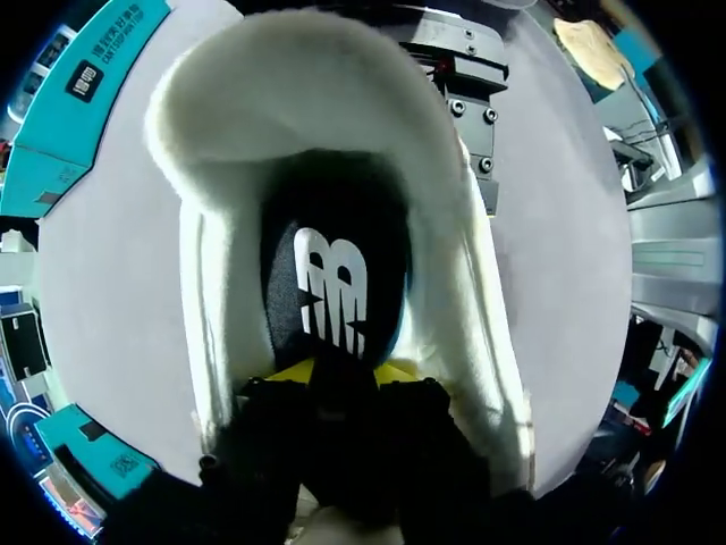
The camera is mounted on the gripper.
Estimate the true distance between the point at (160,254) and the point at (179,434). In millimeters, please. Roughly is fine. Just the number.
Answer: 168
How far from the camera would you say the point at (168,219) is? In millimeters, please. Roughly is fine. Just the number.
Answer: 133
Measure the straight-line distance from the point at (168,219) to the point at (524,351). In millimeters, please. Roughly is fine. Just the number.
Answer: 276
Give the depth of the point at (524,351) relative to the camera. In millimeters, please. Roughly is fine. Just the number.
Answer: 136
